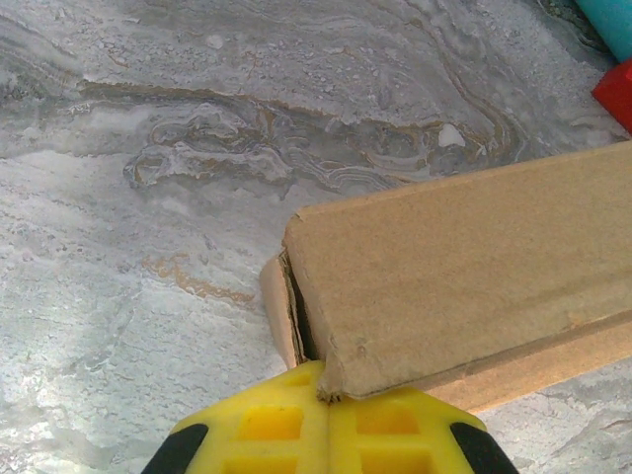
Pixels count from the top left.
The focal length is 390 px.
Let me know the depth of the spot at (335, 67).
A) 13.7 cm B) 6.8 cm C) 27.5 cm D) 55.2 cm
C
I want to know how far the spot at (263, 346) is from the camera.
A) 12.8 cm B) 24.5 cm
B
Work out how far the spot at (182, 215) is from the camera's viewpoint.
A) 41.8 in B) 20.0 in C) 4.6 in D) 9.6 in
D
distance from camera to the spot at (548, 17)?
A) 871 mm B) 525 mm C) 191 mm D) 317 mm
D
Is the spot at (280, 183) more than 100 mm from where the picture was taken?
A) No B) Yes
B
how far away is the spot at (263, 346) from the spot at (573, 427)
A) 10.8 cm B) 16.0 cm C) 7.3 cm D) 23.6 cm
D
